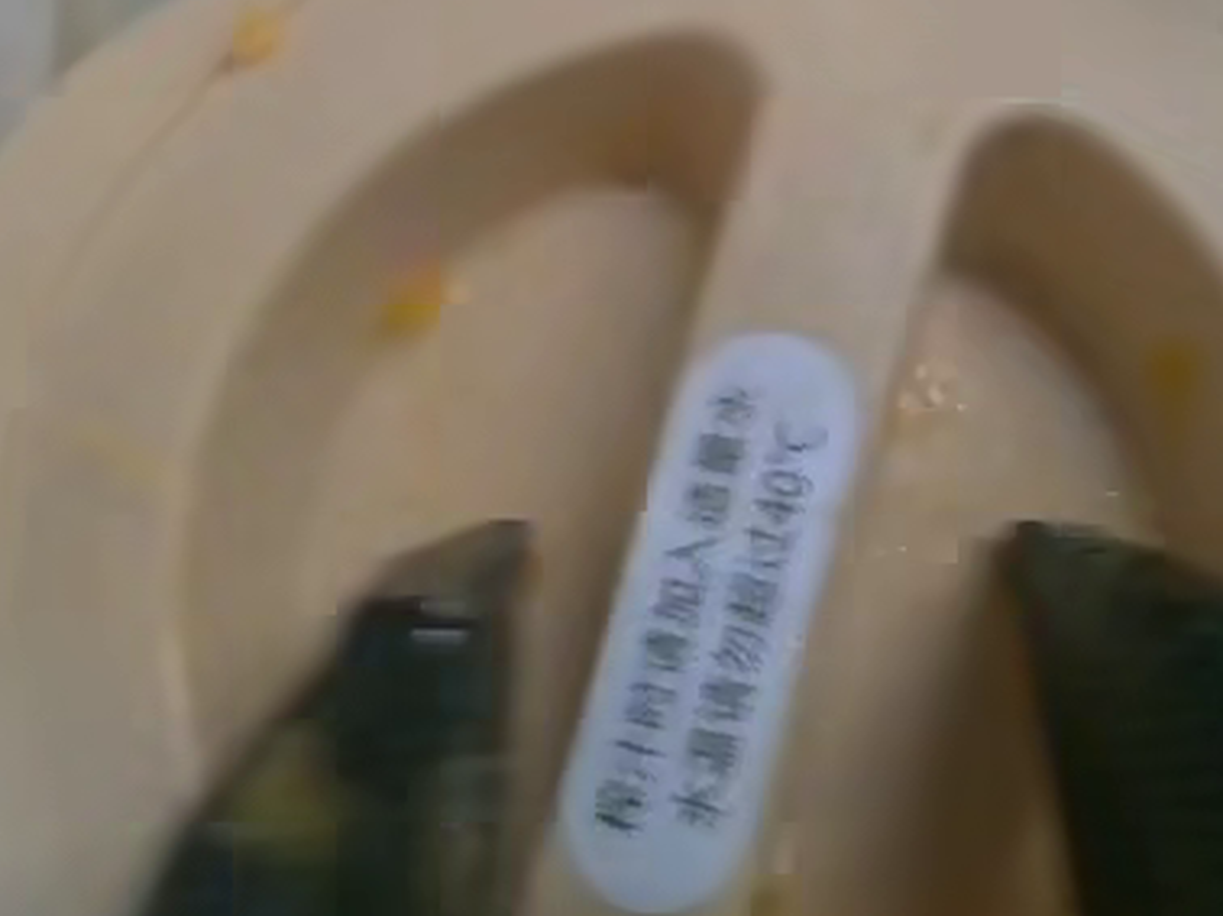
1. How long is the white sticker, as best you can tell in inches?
1.6
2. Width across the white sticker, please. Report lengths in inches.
0.5
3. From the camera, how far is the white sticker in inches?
3.3
